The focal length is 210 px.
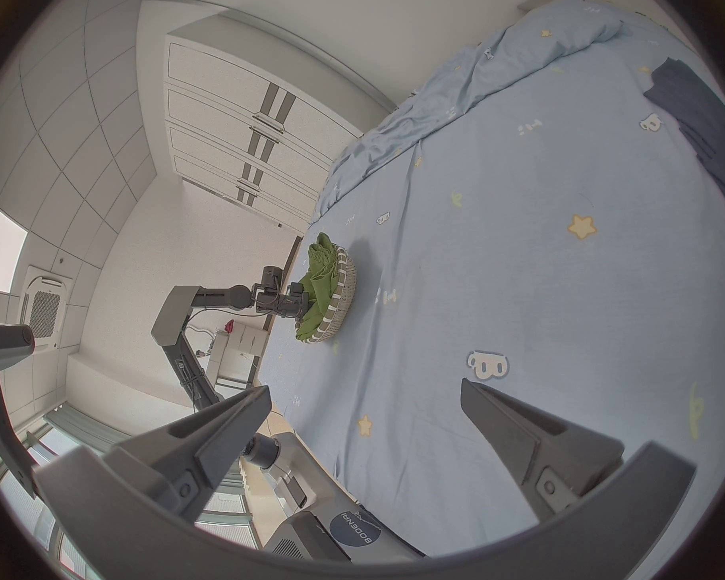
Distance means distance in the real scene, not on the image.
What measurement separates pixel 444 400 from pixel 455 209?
12.33 inches

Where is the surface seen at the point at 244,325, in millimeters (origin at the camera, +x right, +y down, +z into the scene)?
(-1853, 562, 2937)

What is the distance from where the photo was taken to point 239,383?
2.88 m

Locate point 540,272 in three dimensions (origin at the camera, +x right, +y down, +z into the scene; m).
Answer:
(0.210, -0.020, 0.197)

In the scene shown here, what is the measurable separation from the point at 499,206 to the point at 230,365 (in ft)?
12.10

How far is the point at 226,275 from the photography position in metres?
2.76

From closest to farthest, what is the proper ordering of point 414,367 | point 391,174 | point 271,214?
1. point 414,367
2. point 391,174
3. point 271,214

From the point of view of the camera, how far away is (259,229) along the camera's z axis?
2938 mm

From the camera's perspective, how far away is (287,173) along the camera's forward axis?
152.2cm

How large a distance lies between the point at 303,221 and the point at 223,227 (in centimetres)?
154.8

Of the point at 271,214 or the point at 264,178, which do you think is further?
the point at 271,214

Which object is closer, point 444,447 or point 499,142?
point 444,447

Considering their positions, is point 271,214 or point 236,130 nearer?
point 236,130

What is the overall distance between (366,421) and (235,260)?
321.7cm

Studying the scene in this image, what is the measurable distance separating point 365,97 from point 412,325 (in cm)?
166.6

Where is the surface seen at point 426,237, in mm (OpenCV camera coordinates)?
(123, -99, 379)

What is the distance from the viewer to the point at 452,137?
42.3cm

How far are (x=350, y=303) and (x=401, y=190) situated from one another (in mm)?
333

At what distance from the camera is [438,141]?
18.33 inches

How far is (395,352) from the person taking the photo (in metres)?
0.34

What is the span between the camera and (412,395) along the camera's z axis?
27.7 cm

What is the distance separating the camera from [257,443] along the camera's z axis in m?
0.41

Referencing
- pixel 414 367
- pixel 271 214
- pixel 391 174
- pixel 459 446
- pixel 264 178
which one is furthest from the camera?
pixel 271 214
